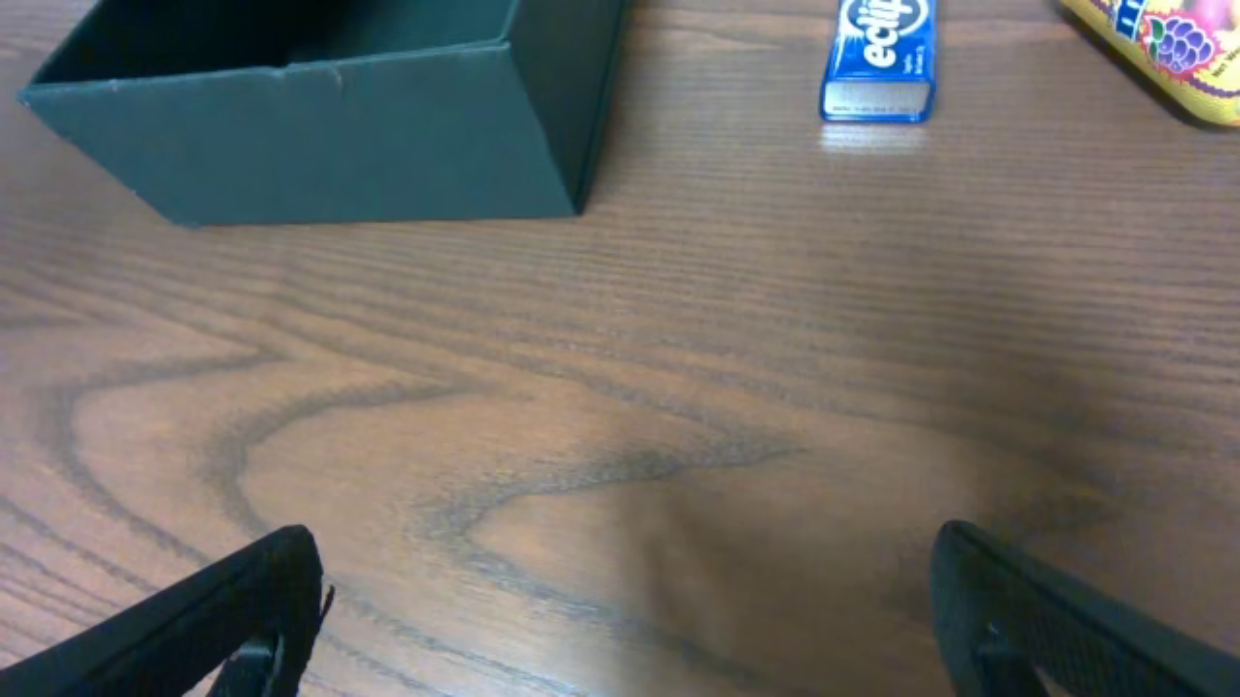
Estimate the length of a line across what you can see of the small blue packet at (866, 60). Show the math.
Real span ≈ 3.5 cm
Endpoints: (830, 60), (932, 60)
Span in the image = 932 - 830 = 102 px
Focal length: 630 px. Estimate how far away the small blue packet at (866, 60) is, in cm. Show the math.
Depth = focal length × real span / span in the image = 630 × 3.5 / 102 = 21.6 cm
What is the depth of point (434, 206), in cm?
25.2
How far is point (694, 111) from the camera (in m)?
0.262
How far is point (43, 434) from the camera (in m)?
0.252
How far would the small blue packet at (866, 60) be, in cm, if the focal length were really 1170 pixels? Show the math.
Depth = focal length × real span / span in the image = 1170 × 3.5 / 102 = 40.1 cm
